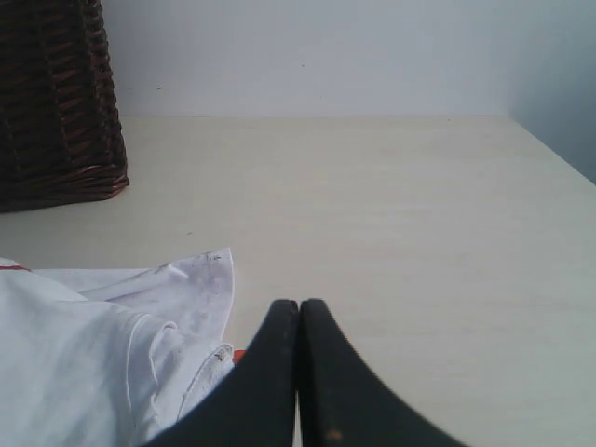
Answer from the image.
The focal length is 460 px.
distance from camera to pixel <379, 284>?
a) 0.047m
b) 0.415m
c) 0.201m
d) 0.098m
b
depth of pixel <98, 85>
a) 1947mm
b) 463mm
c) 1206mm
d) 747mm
b
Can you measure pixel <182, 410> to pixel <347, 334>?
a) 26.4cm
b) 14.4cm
b
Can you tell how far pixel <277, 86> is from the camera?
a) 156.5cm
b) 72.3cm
b
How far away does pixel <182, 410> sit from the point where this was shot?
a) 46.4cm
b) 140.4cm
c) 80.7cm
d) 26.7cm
d
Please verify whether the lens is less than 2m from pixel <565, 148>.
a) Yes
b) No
a
